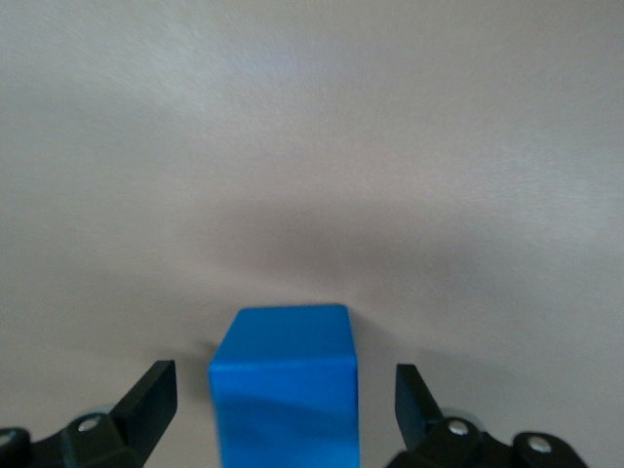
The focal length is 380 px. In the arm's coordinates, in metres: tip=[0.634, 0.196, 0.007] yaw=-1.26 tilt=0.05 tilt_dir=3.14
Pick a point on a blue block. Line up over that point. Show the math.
Blue block: at (283, 370)
Spot straight below the gripper: (289, 372)
Offset right in the picture: about 0.001 m
Offset up in the picture: about 0.020 m
Picture right, in the arm's axes = (cos(yaw), sin(yaw)) = (cos(-1.26), sin(-1.26)) = (0.306, -0.952)
Picture up, in the arm's axes = (-sin(yaw), cos(yaw)) = (0.952, 0.306)
Move = offset right * picture right + offset up * picture up = 0.001 * (0.306, -0.952) + 0.020 * (0.952, 0.306) = (0.019, 0.005) m
New position = tip + move = (0.634, 0.196) + (0.019, 0.005) = (0.653, 0.201) m
Length of the move = sqrt(0.019^2 + 0.005^2) = 0.01965 m
Already lined up (within 0.02 m)? 0.01965 < 0.02, so yes
